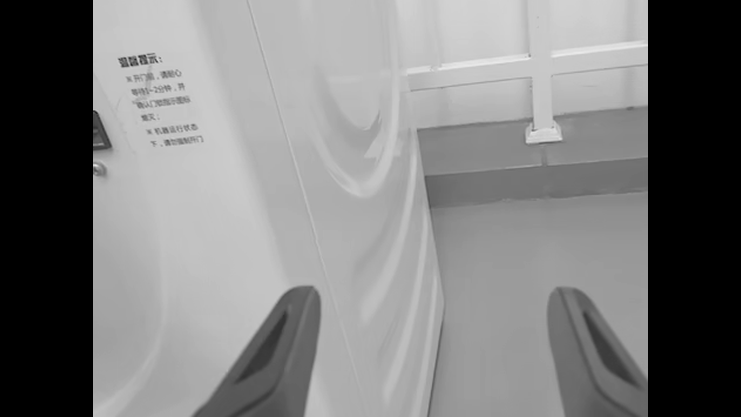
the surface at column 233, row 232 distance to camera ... 325 millimetres
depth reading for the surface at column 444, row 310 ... 897 millimetres
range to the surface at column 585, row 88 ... 1301 millimetres
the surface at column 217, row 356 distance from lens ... 375 millimetres
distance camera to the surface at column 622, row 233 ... 987 millimetres
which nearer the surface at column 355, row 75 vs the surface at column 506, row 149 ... the surface at column 355, row 75
